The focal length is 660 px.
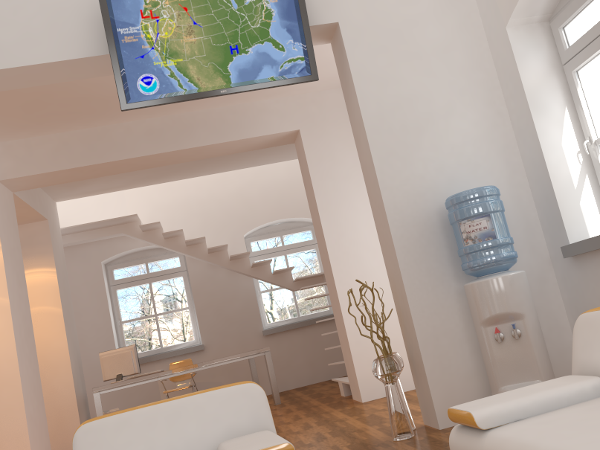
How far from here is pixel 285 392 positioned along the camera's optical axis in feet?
33.9

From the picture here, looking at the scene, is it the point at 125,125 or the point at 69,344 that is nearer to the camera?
the point at 125,125

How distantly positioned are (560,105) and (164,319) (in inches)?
374

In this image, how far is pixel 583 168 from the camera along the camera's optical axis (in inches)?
179

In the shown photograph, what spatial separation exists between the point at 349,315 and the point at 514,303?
9.70 ft

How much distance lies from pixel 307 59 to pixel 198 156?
9.95 feet

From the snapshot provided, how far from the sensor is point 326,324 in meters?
10.9

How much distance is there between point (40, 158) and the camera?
6.87 m

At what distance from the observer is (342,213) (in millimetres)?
7144

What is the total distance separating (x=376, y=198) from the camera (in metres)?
4.81

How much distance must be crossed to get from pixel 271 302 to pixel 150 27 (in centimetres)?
891

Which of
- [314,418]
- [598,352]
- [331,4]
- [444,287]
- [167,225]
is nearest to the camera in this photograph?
[598,352]

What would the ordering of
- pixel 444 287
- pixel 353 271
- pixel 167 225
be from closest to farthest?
pixel 444 287 < pixel 353 271 < pixel 167 225

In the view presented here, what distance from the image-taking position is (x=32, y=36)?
4.58 m

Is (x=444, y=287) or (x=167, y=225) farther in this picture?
(x=167, y=225)

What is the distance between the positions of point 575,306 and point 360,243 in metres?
2.89

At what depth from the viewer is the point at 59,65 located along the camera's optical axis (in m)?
4.63

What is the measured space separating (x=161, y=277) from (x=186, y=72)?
690 cm

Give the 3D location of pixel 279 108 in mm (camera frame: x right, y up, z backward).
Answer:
(-229, 1284, -7282)

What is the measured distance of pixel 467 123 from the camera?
4849mm

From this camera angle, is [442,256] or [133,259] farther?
[133,259]

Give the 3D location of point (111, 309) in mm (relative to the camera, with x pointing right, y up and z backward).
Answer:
(-3028, -1364, -10773)

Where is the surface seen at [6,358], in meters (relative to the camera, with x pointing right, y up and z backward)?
(-2.74, -1.25, -6.29)
